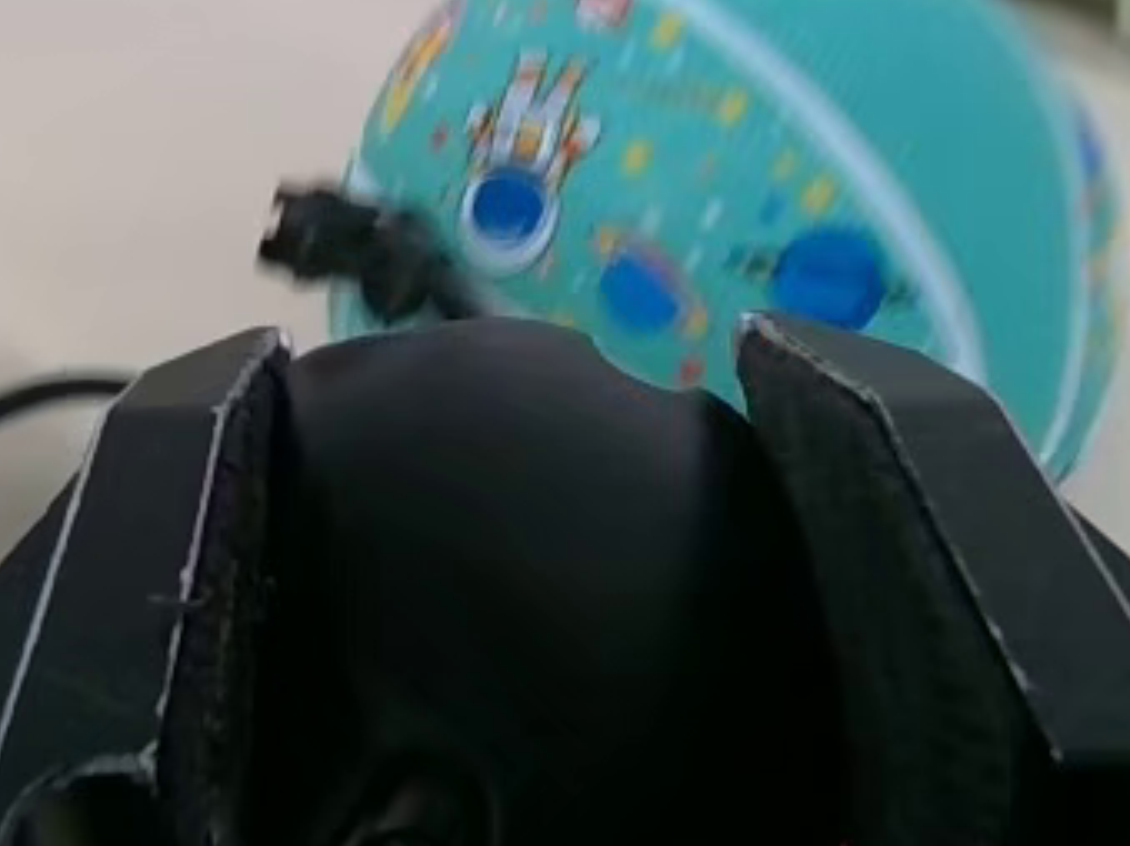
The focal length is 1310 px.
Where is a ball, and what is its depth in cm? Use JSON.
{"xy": [701, 111], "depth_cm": 24.0}
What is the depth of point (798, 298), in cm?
23.2
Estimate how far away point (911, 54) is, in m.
0.241
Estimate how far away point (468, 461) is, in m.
0.082
